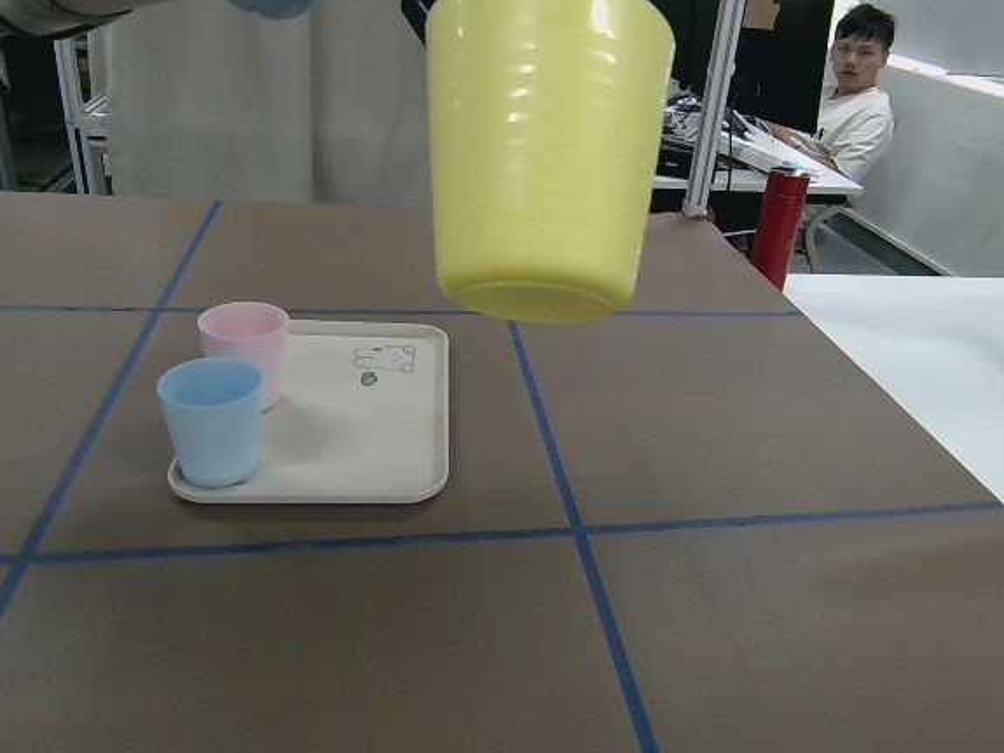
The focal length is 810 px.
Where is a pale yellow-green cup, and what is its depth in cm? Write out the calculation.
Location: (549, 58)
Endpoints: (432, 144), (657, 144)
Apparent span = 657 - 432 = 225 px
Physical span ~ 7.5 cm
Distance = focal length * physical span / apparent span = 810 * 7.5 / 225 = 27.0 cm
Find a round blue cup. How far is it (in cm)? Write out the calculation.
Location: (212, 393)
Endpoints: (210, 359), (210, 486)
Apparent span = 486 - 359 = 127 px
Physical span ~ 10.4 cm
Distance = focal length * physical span / apparent span = 810 * 10.4 / 127 = 66.3 cm
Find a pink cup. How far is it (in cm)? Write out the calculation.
Location: (238, 329)
Endpoints: (204, 350), (285, 358)
Apparent span = sqrt((285 - 204)**2 + (358 - 350)**2) = 81 px
Physical span ~ 7.0 cm
Distance = focal length * physical span / apparent span = 810 * 7.0 / 81 = 70.0 cm
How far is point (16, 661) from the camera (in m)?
0.487
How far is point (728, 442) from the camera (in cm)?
78.6
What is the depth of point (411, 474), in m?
0.689
